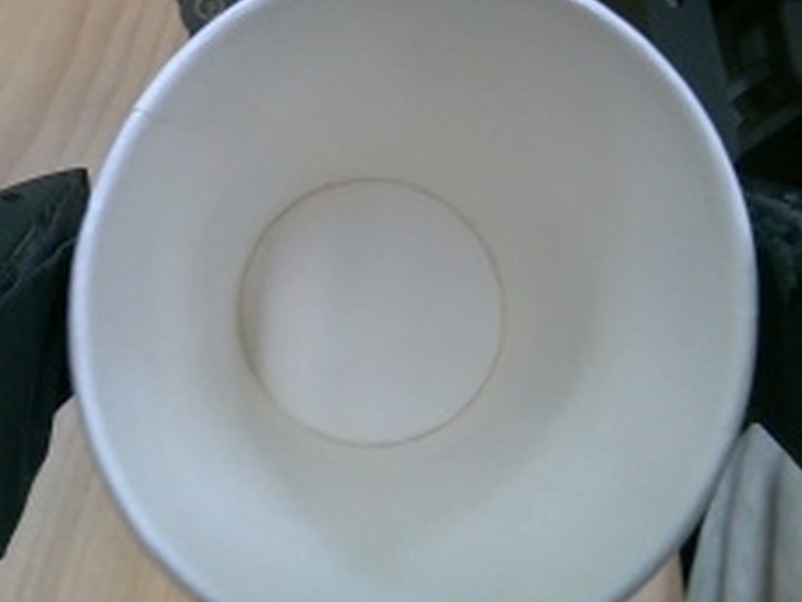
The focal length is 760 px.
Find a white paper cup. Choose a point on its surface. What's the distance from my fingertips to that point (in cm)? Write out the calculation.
Where the fingertips would meet: at (384, 246), depth ≈ 11.2 cm
White paper cup: at (415, 257), depth ≈ 10.1 cm
Forward = object depth − fingertip depth = 10.1 − 11.2 = -1.1 cm
Right of the fingertips ≈ 0.3 cm
Down from the fingertips ≈ 0.1 cm
Distance = √(forward² + right² + down²) = √((-1.1)² + 0.3² + 0.1²) = 1.1 cm
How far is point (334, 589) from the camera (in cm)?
7.5
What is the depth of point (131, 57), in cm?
30.9
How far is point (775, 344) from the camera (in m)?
0.08
